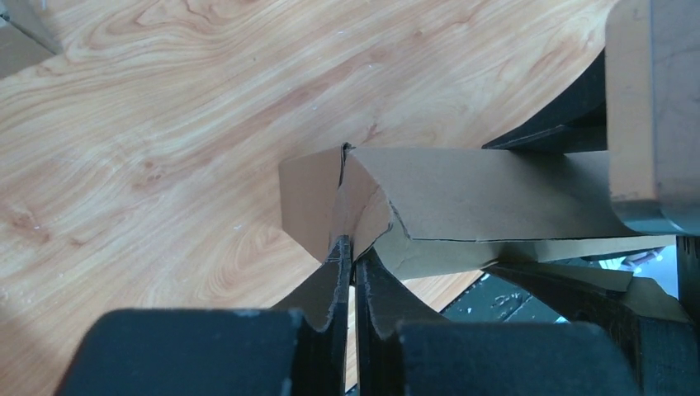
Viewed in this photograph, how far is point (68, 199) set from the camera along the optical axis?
265mm

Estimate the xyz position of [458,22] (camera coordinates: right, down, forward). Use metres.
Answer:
(0.107, -0.187, 0.371)

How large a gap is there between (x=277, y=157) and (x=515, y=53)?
29.2cm

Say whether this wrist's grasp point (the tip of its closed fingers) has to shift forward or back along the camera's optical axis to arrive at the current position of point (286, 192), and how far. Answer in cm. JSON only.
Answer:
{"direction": "forward", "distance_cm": 14.3}

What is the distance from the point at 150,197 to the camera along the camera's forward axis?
284mm

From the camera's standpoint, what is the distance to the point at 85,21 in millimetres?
261

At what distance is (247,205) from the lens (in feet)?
1.02

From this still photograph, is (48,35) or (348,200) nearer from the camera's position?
(348,200)

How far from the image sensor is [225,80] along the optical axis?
0.976 feet

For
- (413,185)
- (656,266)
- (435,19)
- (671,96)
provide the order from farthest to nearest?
(656,266) > (435,19) > (413,185) > (671,96)

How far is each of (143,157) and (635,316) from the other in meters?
0.31

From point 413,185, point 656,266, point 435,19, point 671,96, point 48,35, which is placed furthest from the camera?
point 656,266

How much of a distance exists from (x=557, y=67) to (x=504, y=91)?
0.09m

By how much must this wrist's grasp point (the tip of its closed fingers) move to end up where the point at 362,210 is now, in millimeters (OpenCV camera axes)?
(4, -14, -19)

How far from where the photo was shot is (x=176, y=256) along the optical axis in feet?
0.96

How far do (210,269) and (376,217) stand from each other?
23.3 cm

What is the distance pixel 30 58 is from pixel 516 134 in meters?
0.32

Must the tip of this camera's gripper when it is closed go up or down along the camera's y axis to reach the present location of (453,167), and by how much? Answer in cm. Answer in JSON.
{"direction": "up", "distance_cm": 3.1}

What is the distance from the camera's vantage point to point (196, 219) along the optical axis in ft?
0.98

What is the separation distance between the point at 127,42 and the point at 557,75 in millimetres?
445

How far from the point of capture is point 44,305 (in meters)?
0.27

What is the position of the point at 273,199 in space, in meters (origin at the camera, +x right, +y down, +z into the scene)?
(-0.074, -0.002, 0.319)

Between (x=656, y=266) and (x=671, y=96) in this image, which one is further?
(x=656, y=266)

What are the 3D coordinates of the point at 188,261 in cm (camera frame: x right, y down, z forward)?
(-14.1, 5.0, 29.8)

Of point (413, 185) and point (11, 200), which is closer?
point (413, 185)

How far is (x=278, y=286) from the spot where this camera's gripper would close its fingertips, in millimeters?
199

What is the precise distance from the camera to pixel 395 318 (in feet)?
0.23
